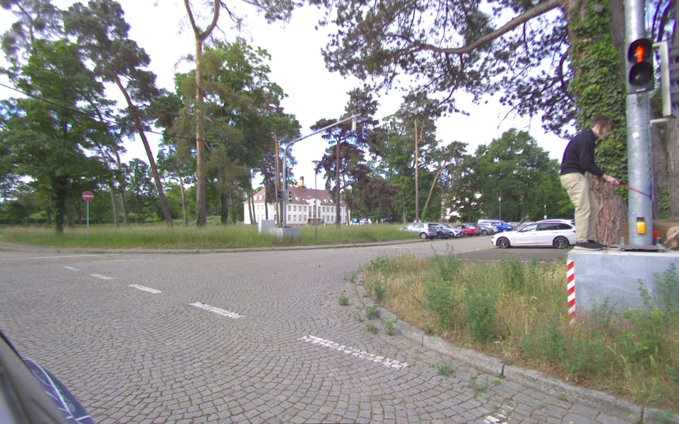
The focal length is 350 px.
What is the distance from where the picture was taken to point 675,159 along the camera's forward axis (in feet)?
22.7

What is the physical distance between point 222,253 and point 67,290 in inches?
449

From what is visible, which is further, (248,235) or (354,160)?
(354,160)

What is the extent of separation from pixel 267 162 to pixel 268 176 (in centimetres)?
637

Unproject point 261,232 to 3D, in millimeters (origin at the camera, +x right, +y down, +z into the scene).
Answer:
(-4573, 1327, 22284)

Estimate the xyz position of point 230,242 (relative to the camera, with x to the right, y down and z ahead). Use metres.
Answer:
(-6.22, 1.86, 21.14)

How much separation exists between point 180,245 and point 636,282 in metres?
20.7

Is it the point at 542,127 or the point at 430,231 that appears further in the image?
the point at 430,231

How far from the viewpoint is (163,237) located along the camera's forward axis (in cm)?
2088

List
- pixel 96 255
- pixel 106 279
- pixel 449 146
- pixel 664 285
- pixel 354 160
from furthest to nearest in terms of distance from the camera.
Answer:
1. pixel 449 146
2. pixel 354 160
3. pixel 96 255
4. pixel 106 279
5. pixel 664 285

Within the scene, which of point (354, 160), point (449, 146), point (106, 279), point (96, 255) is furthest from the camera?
point (449, 146)

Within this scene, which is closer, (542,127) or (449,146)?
(542,127)

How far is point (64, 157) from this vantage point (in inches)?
857

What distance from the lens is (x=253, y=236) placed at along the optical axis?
873 inches

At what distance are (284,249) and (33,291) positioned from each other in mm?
13067

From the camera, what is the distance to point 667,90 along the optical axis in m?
4.04

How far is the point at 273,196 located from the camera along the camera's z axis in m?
75.9

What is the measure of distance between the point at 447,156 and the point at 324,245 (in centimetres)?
6194

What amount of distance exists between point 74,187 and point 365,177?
23844 mm

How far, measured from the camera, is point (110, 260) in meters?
15.1

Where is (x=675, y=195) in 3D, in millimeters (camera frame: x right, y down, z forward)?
(6570, -276, 6784)

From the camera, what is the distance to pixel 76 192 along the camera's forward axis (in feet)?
80.9

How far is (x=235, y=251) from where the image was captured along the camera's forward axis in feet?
63.8
